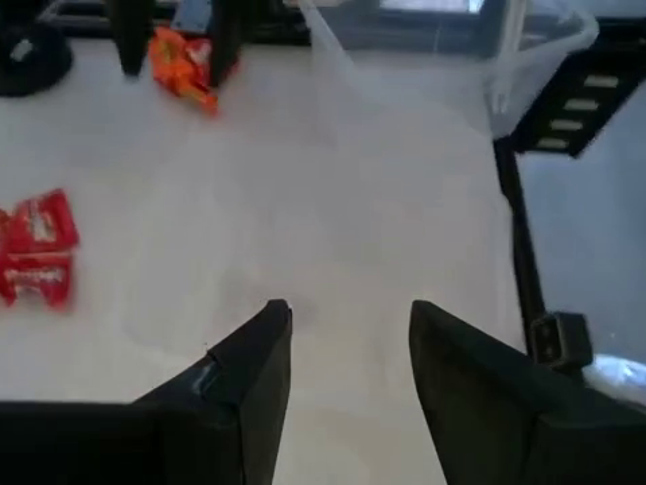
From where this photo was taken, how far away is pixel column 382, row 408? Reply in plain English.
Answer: Pixel column 382, row 408 appears at a camera distance of 39.6 centimeters.
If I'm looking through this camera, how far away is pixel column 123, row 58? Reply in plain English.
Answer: Measured from the camera, pixel column 123, row 58 is 26.4 centimeters away.
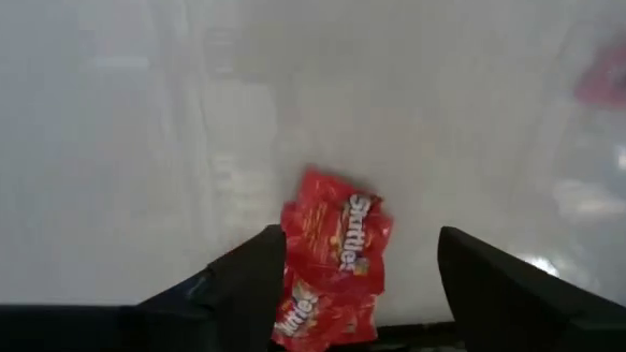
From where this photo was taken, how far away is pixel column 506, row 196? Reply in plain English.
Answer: Pixel column 506, row 196 appears at a camera distance of 26.8 centimeters.
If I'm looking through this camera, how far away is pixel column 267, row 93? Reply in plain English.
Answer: Measured from the camera, pixel column 267, row 93 is 21.5 centimeters away.
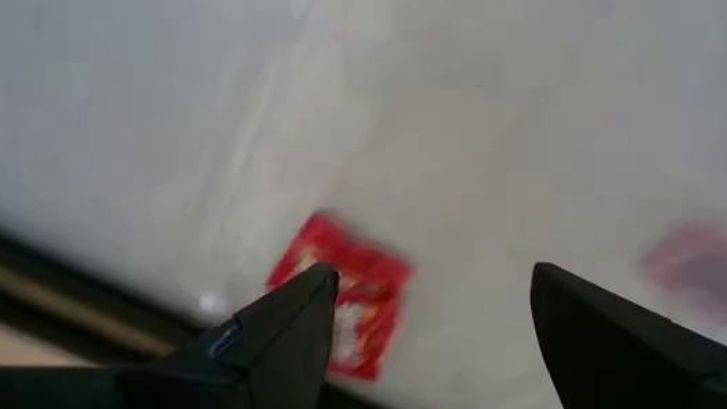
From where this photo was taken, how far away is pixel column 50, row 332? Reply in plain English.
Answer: Pixel column 50, row 332 appears at a camera distance of 34.7 centimeters.
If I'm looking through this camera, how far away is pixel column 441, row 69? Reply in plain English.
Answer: Measured from the camera, pixel column 441, row 69 is 26.1 centimeters away.
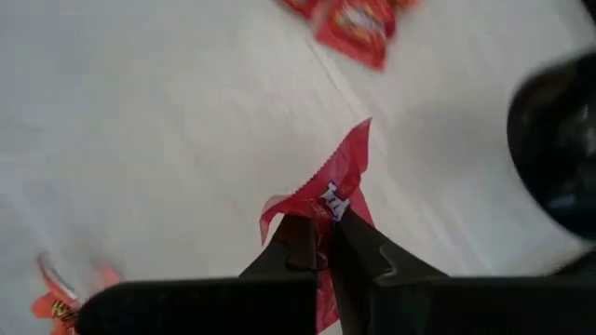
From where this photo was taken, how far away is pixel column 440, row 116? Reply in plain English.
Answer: Pixel column 440, row 116 appears at a camera distance of 31.1 centimeters.
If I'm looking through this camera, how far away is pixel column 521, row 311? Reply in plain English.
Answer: Measured from the camera, pixel column 521, row 311 is 3.6 centimeters away.
